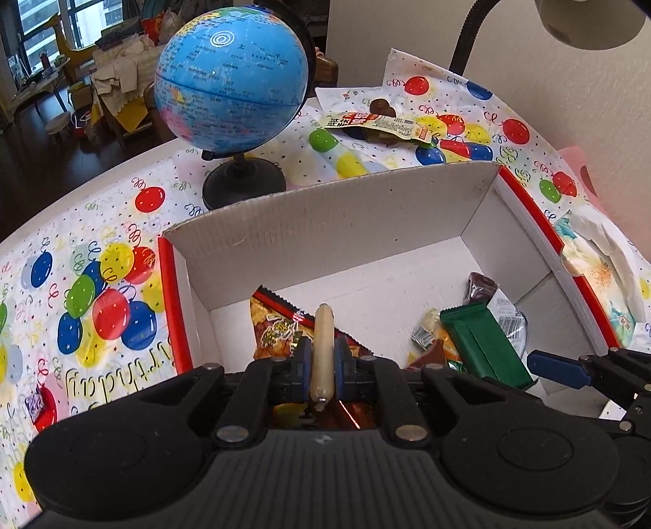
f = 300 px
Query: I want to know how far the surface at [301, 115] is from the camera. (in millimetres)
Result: 407 mm.
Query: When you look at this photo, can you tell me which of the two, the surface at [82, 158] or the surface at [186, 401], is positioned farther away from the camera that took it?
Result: The surface at [82, 158].
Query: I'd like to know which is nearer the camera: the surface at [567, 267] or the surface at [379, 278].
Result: The surface at [567, 267].
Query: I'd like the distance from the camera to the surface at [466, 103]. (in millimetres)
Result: 394 mm.
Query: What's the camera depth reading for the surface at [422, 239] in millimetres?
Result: 291 mm.
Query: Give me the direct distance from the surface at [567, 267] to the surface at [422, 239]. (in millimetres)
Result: 146 mm.
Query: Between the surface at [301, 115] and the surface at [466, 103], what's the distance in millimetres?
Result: 264 mm.
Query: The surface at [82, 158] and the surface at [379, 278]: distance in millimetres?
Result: 2224 mm.
